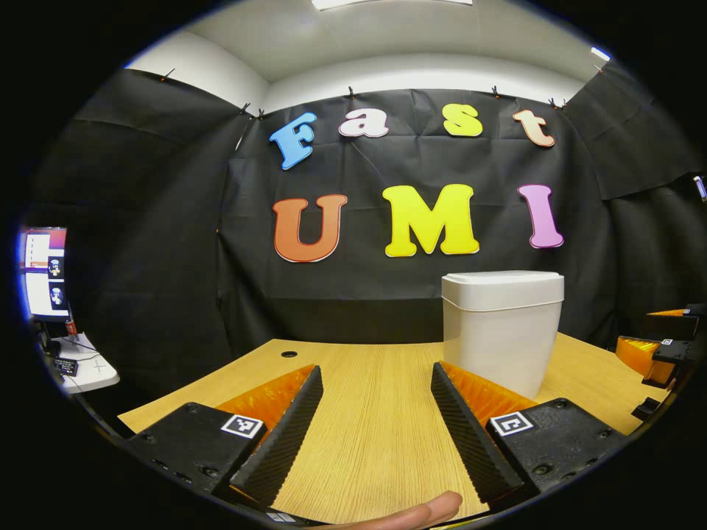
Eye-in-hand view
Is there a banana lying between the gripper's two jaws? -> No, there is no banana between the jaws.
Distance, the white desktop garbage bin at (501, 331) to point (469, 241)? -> 553 mm
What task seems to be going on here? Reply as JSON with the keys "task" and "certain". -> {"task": "possibly working with the white lidded bin on the table, with the gripper open and empty", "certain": false}
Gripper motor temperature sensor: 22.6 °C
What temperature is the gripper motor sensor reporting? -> The gripper motor sensor reports 22.6 °C.
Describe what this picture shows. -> A fisheye view shows an open black and orange gripper over a wooden table with a white lidded bin, in front of black curtains with colorful letters spelling "Fast UMI".
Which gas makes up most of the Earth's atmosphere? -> Nitrogen
